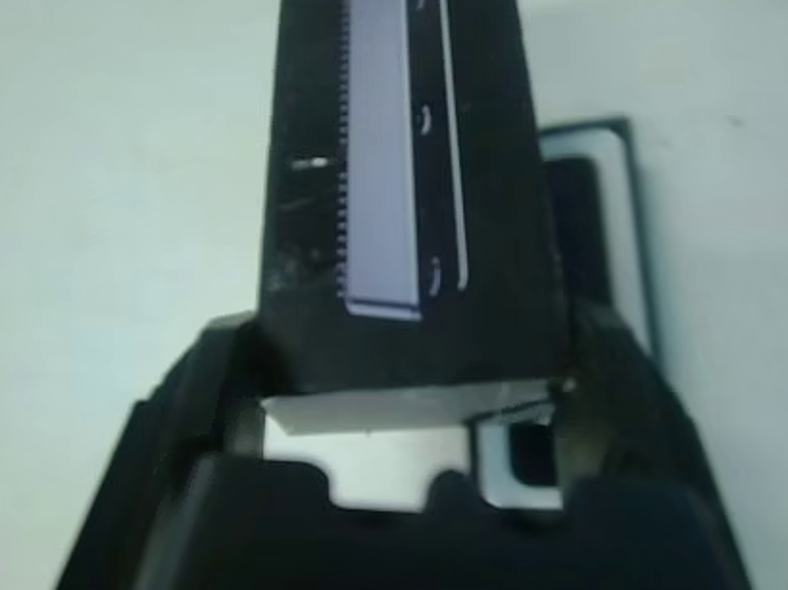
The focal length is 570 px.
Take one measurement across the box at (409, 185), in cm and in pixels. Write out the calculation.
True size ~ 5.5 cm
Edge pixels: (267, 197), (543, 174)
Size in the image = sqrt((543 - 267)**2 + (197 - 174)**2) = 277 px
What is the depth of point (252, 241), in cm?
20.7
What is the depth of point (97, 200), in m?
0.229
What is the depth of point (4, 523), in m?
0.203
